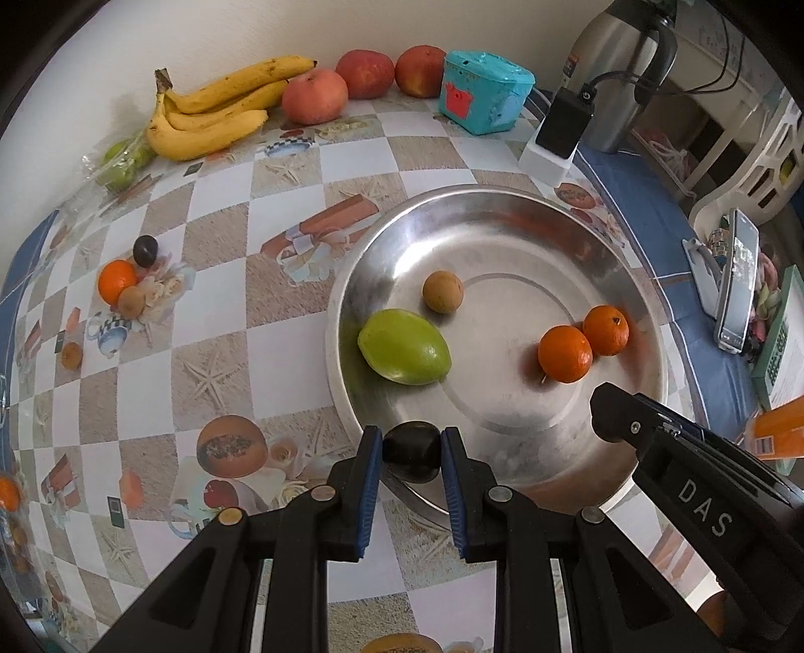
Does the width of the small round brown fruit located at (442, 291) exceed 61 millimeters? no
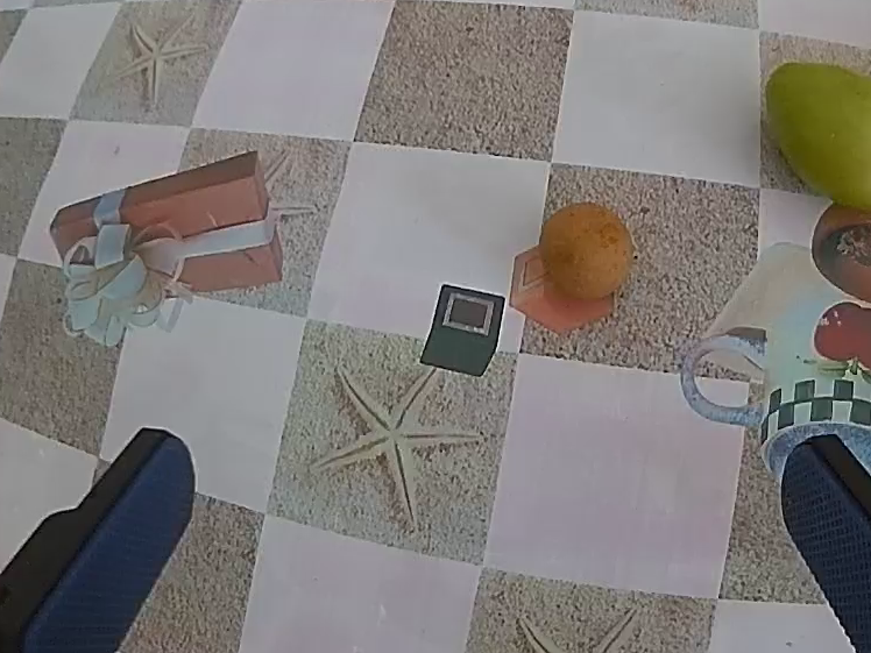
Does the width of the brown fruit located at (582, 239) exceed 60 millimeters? no
